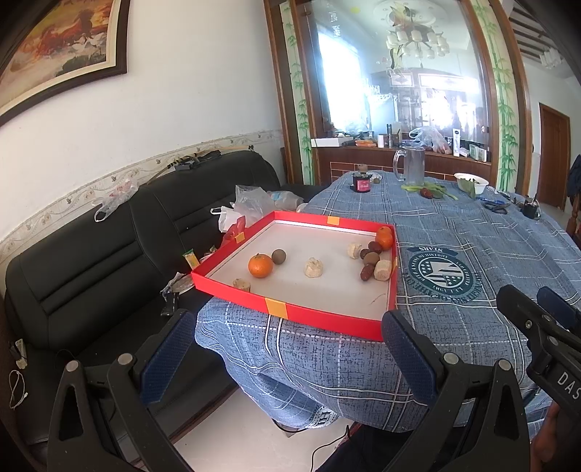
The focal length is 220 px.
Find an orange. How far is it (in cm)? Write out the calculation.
Location: (261, 264)
Edges: (248, 263), (272, 268)
Size in the image = √((272 − 248)² + (268 − 263)²) = 25 px
Physical size ≈ 3.4 cm
Distance = focal length × physical size / size in the image = 220 × 3.4 / 25 = 29.9 cm
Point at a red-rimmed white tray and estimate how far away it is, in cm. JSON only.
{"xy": [337, 302], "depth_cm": 26.5}
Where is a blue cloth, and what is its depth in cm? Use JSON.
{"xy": [307, 375], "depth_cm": 23.0}
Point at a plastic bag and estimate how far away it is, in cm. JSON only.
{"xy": [428, 136], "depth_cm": 102.4}
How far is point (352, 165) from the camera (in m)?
1.350
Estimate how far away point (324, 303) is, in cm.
26.5
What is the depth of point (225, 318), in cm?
28.6
